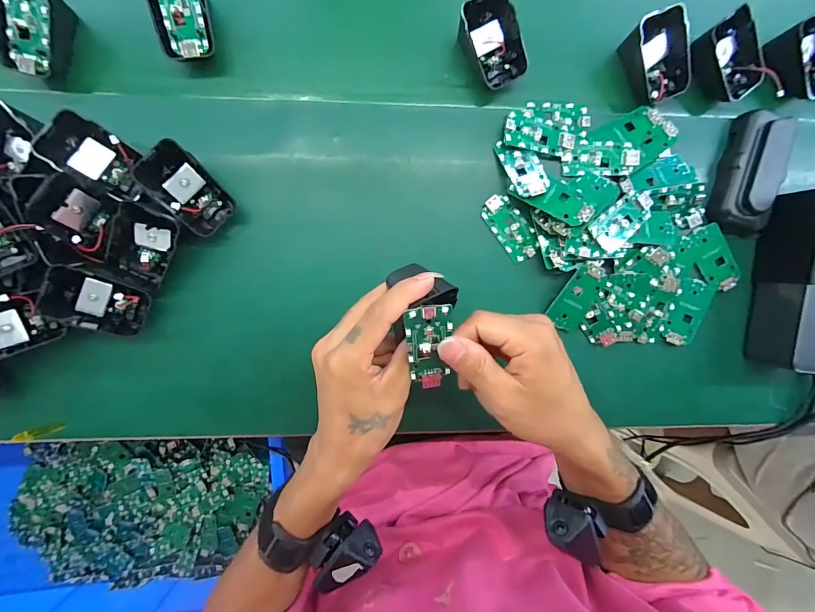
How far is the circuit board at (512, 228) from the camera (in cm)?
34.6
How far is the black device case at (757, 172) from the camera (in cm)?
34.8
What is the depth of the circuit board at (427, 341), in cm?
25.6
